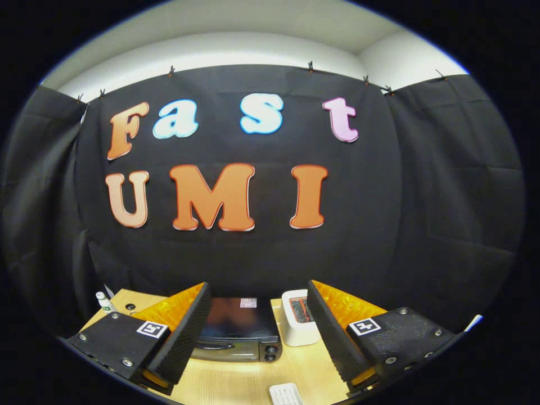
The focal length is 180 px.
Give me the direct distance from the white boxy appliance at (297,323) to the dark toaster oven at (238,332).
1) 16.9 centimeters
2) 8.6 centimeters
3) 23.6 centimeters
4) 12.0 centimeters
1
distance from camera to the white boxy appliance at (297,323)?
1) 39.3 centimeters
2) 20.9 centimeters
1
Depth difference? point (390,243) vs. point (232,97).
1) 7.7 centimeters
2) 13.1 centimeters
2
